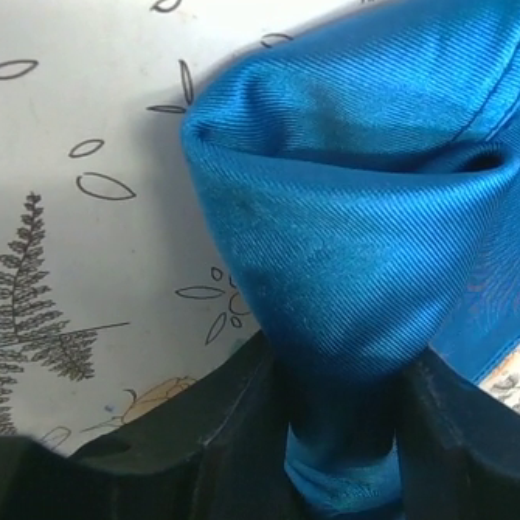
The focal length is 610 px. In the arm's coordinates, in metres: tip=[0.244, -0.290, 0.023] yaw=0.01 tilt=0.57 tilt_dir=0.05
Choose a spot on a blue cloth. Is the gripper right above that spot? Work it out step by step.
Blue cloth: pixel (433, 201)
Going straight down, the gripper lands at: (319, 310)
Offset right in the image ≈ 0.009 m
Offset up in the image ≈ 0.055 m
Image right, in the arm's axes = (cos(yaw), sin(yaw)) = (cos(0.01), sin(0.01)) = (1.000, 0.010)
Image up, in the arm's axes = (-sin(yaw), cos(yaw)) = (-0.010, 1.000)
Move = offset right × image right + offset up × image up = 0.009 × (1.000, 0.010) + 0.055 × (-0.010, 1.000) = (0.008, 0.055) m
Goal = tip + move = (0.244, -0.290) + (0.008, 0.055) = (0.252, -0.235) m
Length of the move = √(0.008² + 0.055²) = 0.056 m
Lined up (within 0.02 m)? 0.056 ≥ 0.02, so no
